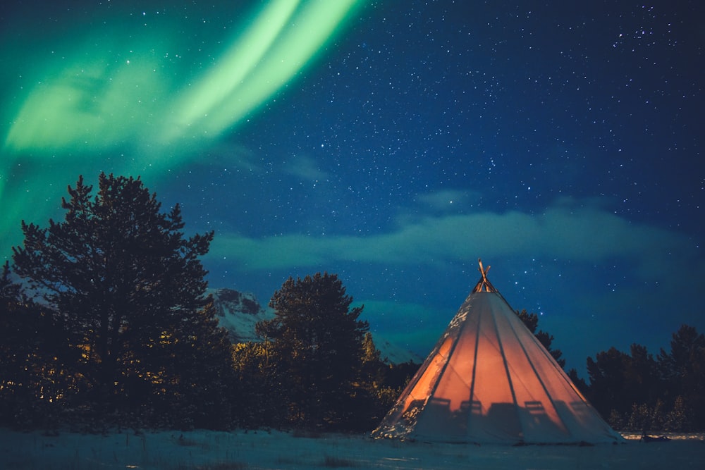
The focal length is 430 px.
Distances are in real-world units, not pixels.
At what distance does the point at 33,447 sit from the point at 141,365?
6206 mm

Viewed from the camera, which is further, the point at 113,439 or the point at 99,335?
the point at 99,335

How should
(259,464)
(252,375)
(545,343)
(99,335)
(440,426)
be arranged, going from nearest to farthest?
(259,464) → (440,426) → (99,335) → (252,375) → (545,343)

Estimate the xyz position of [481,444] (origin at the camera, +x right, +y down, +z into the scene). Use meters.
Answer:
(3.13, 5.08, 10.49)

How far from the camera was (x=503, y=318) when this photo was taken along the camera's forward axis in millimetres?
14102

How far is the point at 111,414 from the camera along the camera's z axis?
11.9 m

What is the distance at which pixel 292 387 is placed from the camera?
901 inches

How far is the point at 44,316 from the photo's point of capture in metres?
12.9

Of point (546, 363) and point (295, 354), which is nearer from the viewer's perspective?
point (546, 363)

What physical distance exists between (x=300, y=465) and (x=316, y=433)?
8144mm

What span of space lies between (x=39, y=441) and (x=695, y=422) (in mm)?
28392

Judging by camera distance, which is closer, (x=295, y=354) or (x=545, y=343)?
(x=295, y=354)

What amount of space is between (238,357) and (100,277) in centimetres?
1456

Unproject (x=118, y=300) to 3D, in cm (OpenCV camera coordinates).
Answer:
(-724, 203, 1345)

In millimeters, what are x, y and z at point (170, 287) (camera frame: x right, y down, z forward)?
(-5941, 1730, 14203)

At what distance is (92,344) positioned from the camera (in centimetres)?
1338

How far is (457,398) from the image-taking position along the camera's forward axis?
11.8 metres

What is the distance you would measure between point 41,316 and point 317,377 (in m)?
13.6

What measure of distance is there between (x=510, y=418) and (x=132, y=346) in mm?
11262

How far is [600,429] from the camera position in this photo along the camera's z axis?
11.5 m

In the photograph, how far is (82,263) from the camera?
1375 cm

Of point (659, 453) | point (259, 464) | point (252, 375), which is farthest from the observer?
point (252, 375)

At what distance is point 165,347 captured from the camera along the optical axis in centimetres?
1381
